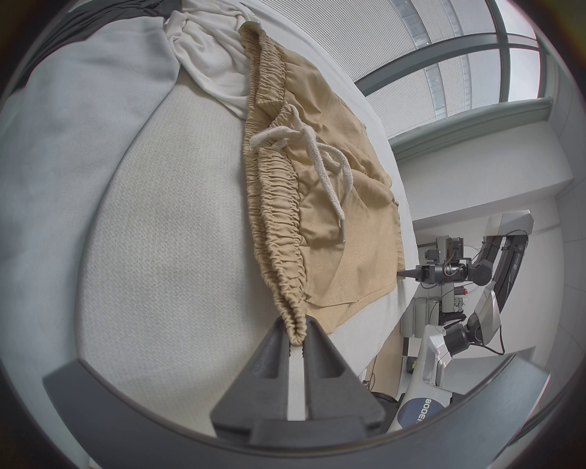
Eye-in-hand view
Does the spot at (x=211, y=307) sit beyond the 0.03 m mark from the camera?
yes

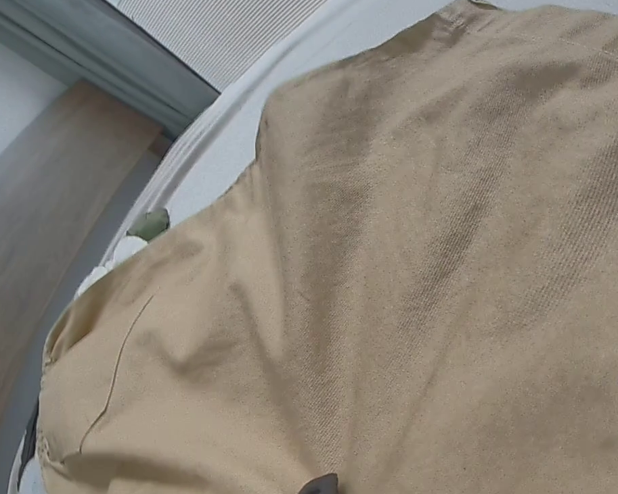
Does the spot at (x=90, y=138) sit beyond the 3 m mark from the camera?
no

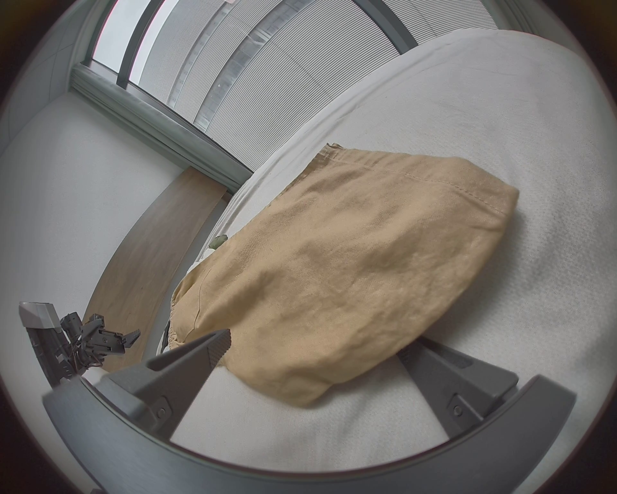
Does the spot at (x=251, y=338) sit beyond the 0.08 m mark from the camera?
yes

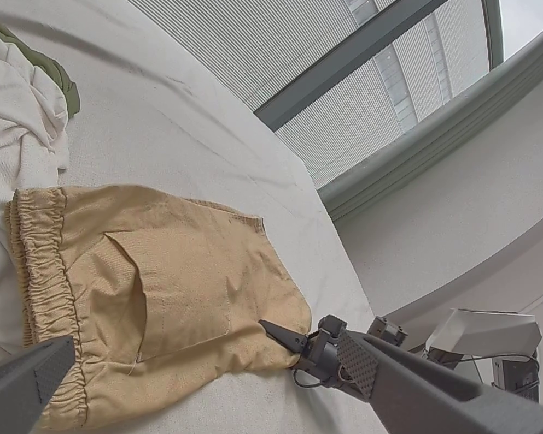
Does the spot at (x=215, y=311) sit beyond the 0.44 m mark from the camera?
no

